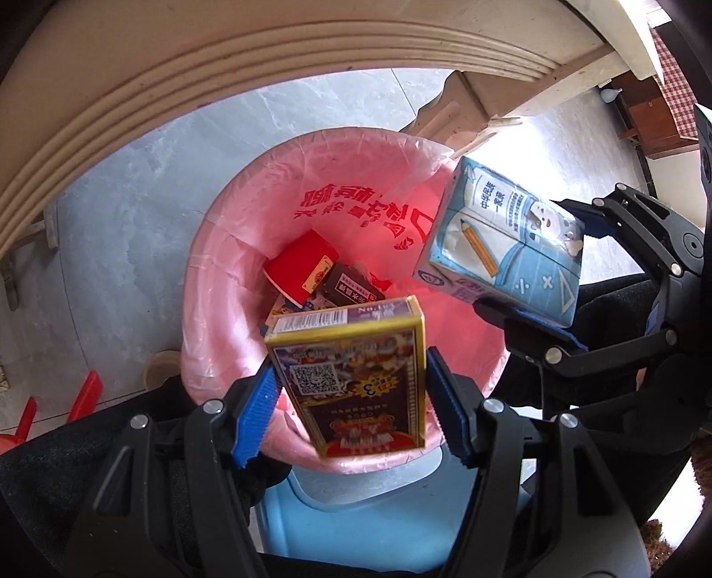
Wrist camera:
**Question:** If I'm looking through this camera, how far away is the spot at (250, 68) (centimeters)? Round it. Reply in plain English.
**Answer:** The spot at (250, 68) sits 7 cm from the camera.

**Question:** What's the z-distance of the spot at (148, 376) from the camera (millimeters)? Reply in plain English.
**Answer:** The spot at (148, 376) has a depth from the camera of 317 mm.

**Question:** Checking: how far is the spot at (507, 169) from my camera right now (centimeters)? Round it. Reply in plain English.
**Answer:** In camera coordinates, the spot at (507, 169) has a depth of 56 cm.

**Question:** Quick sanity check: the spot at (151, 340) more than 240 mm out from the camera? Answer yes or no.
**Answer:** yes

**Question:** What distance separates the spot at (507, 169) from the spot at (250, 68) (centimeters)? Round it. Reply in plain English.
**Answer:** The distance of the spot at (507, 169) from the spot at (250, 68) is about 68 cm.

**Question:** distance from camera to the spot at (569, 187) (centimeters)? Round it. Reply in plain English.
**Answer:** The distance between the lens and the spot at (569, 187) is 65 cm.

